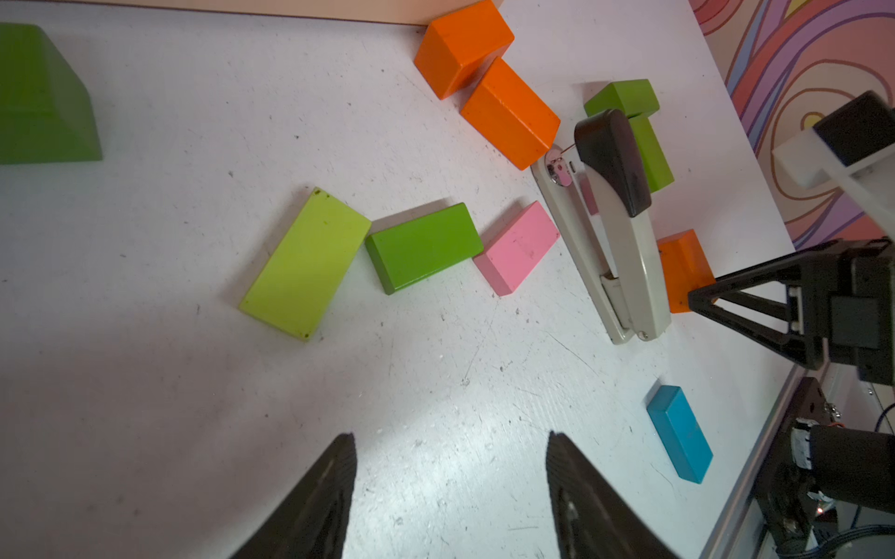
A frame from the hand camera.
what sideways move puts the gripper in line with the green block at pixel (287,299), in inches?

2.6 inches left.

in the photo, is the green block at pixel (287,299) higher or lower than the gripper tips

Higher.

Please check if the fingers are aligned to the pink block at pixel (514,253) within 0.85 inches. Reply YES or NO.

NO.

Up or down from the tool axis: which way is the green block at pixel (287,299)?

Up.

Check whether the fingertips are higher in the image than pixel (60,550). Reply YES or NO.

YES.

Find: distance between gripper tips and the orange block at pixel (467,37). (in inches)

Around 8.1 inches.

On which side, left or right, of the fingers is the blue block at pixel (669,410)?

Right.

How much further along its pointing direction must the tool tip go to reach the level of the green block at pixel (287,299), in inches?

Around 1.9 inches.

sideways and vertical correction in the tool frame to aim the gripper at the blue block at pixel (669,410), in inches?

6.3 inches right, then 3.8 inches down.

